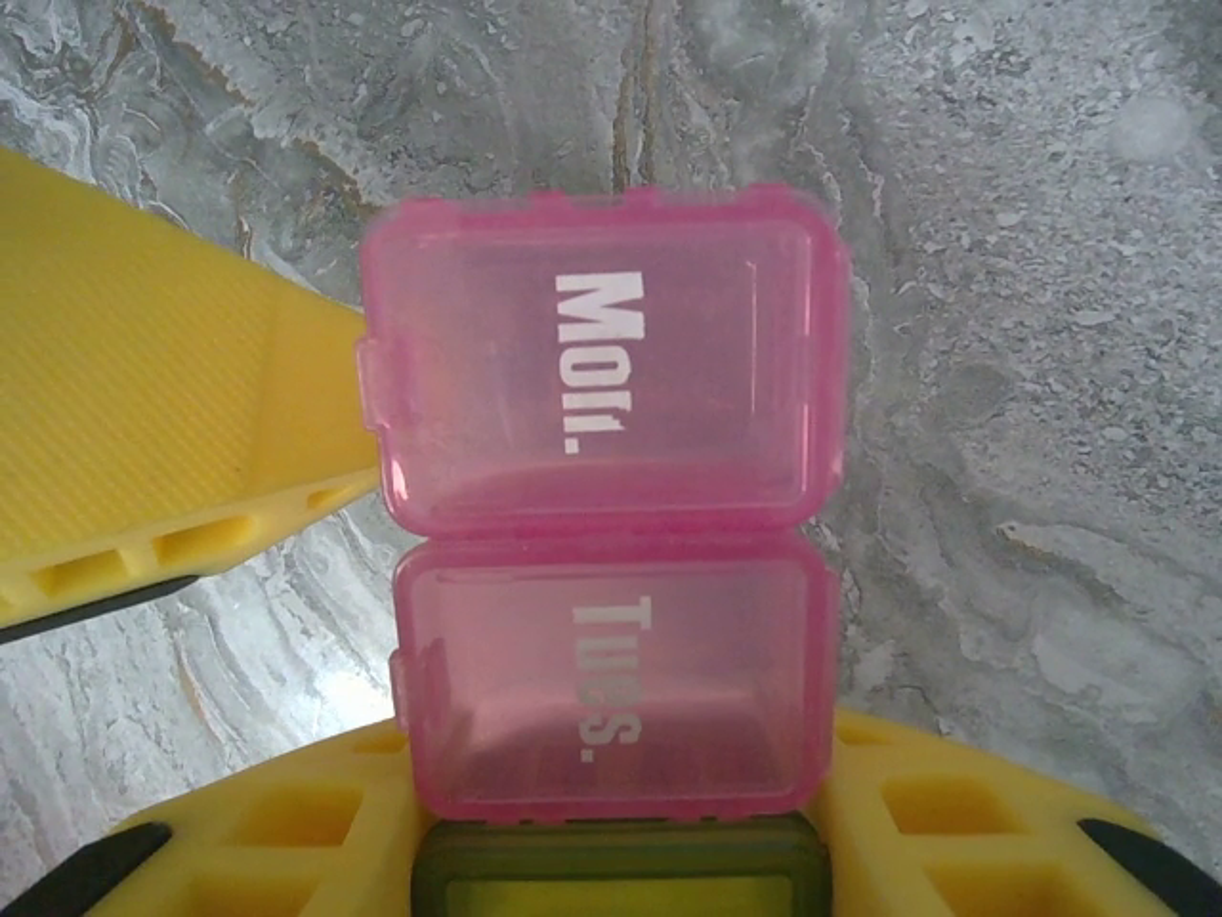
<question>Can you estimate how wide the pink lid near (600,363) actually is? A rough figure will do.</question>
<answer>3 cm</answer>
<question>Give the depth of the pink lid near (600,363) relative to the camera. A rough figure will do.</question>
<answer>6 cm</answer>
